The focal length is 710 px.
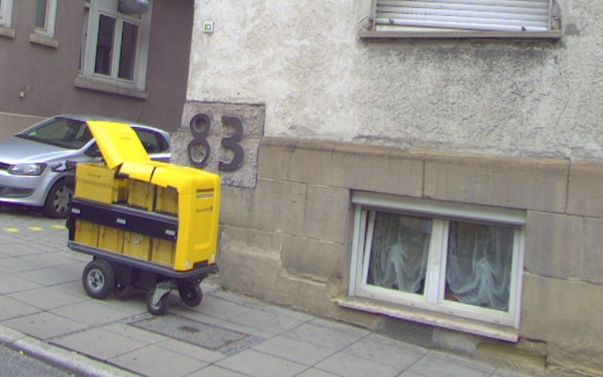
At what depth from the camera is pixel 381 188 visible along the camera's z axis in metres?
6.18

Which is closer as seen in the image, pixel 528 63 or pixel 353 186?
pixel 528 63

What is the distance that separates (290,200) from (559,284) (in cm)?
228

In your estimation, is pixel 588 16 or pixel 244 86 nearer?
pixel 588 16

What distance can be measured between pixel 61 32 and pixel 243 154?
6854mm

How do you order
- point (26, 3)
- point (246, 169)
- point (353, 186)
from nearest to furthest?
point (353, 186) < point (246, 169) < point (26, 3)

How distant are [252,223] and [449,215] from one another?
179cm

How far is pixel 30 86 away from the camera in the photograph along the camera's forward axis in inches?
453

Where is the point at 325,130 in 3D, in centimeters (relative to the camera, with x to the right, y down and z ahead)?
(21, -51, 648)

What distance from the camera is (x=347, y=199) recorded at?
6.29m

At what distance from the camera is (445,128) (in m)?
6.02

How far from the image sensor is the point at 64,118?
12.0 metres

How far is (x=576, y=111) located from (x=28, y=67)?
8.90 m

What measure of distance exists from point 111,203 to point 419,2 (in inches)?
124

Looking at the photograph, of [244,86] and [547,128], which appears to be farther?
[244,86]

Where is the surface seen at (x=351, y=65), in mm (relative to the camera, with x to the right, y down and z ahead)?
(436, -1060, 6362)

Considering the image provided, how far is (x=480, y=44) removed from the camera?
19.3 feet

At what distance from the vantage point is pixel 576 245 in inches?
219

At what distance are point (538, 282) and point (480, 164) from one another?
0.95 meters

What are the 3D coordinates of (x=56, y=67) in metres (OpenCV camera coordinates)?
(-4.33, -2.04, 11.99)

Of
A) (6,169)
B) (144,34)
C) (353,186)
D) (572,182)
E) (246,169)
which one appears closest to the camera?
(572,182)

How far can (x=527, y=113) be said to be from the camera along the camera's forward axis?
18.9 feet

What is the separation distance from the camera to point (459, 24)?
6.05m
